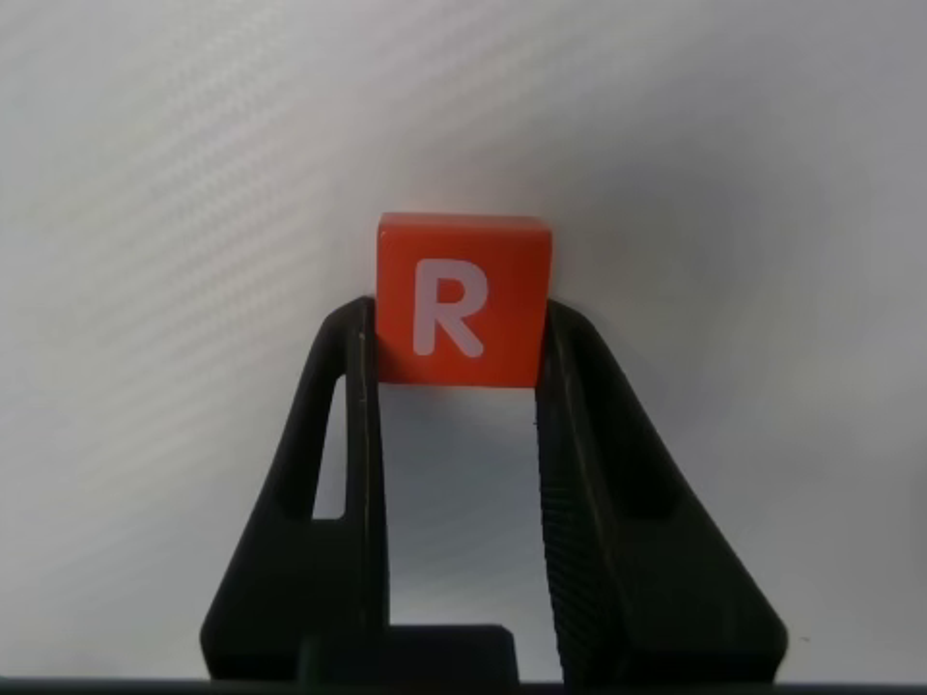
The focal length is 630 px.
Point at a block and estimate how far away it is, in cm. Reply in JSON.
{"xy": [462, 273], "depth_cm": 10.6}
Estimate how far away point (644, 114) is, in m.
0.109
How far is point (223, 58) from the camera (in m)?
0.109
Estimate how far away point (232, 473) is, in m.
0.139
